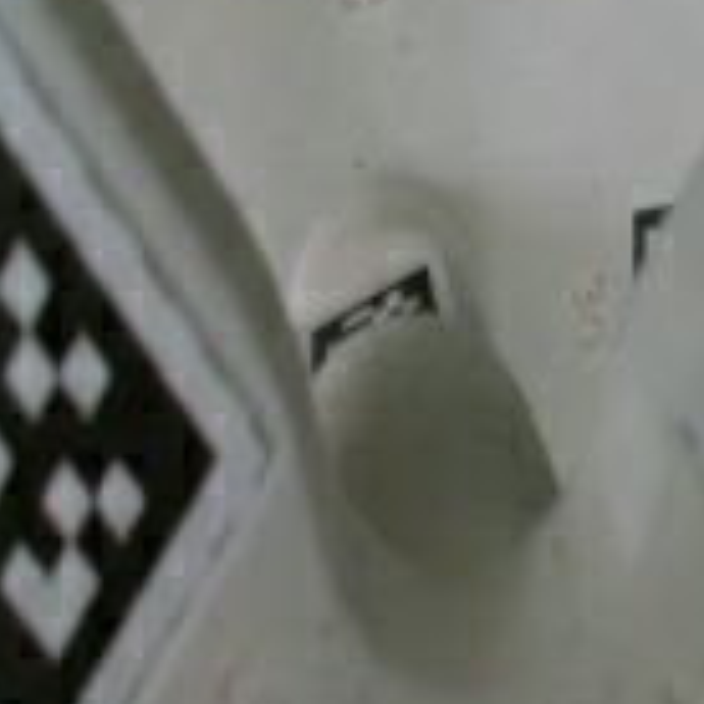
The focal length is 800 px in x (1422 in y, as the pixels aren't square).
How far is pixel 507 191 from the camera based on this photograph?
0.153 meters

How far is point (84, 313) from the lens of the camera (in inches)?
1.97

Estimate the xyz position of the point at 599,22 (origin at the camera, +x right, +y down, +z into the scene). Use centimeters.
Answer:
(4.5, -3.4, 14.7)

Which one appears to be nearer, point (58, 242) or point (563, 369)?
point (58, 242)

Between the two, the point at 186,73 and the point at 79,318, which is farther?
the point at 186,73

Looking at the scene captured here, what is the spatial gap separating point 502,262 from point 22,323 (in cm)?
11.6

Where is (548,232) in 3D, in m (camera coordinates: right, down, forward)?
(0.038, -0.013, 0.154)

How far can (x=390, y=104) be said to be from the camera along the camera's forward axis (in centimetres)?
15.0

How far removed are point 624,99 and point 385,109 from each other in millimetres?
45

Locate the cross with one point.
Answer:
(431, 482)

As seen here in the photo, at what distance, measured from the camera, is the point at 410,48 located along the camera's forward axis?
149 millimetres

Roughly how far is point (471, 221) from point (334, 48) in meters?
0.032

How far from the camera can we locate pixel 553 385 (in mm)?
159

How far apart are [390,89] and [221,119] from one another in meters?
0.031

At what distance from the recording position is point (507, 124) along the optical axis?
0.151 meters

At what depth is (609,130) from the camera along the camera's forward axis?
150 mm

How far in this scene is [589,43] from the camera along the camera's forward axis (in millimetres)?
148
